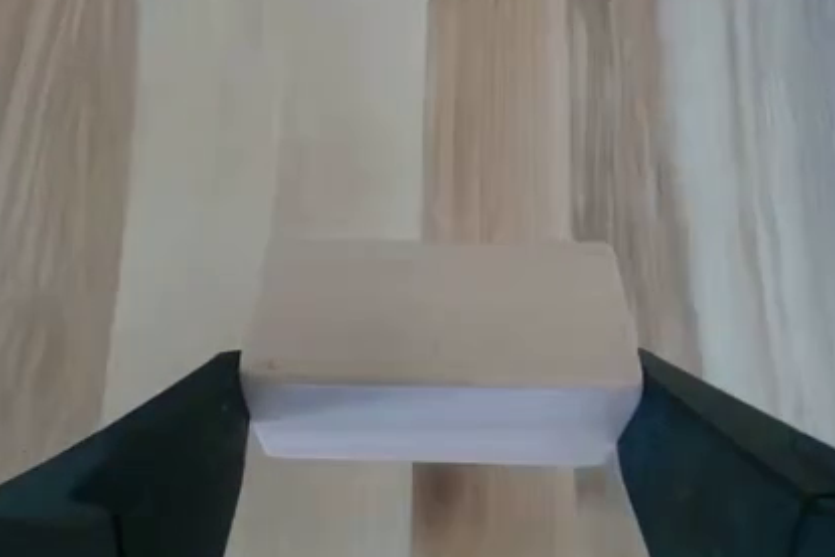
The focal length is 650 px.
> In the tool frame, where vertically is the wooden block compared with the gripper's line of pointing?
Up by 0.7 cm
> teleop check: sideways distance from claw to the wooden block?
Right by 0.3 cm
